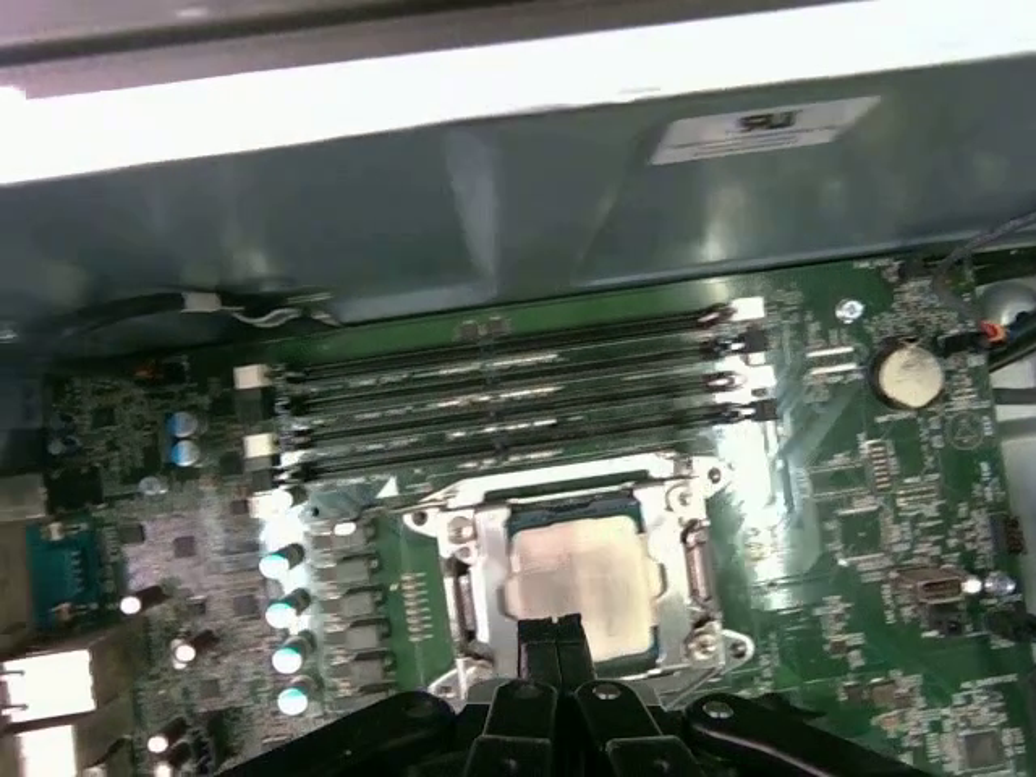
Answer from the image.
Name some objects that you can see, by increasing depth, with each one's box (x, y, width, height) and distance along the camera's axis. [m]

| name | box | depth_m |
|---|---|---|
| cylindrical capacitor | [173, 630, 46, 34] | 0.189 |
| cylindrical capacitor | [147, 717, 42, 37] | 0.191 |
| cylindrical capacitor | [277, 675, 40, 40] | 0.192 |
| cylindrical capacitor | [272, 631, 44, 44] | 0.192 |
| cylindrical capacitor | [265, 589, 46, 39] | 0.193 |
| cylindrical capacitor | [120, 586, 48, 29] | 0.193 |
| cylindrical capacitor | [170, 440, 31, 28] | 0.193 |
| cylindrical capacitor | [259, 542, 45, 38] | 0.194 |
| cylindrical capacitor | [167, 411, 34, 28] | 0.194 |
| silver CPU processor | [403, 452, 351, 252] | 0.196 |
| black cable | [932, 210, 104, 117] | 0.200 |
| green motherboard | [31, 257, 1005, 517] | 0.206 |
| black cable | [992, 387, 44, 18] | 0.224 |

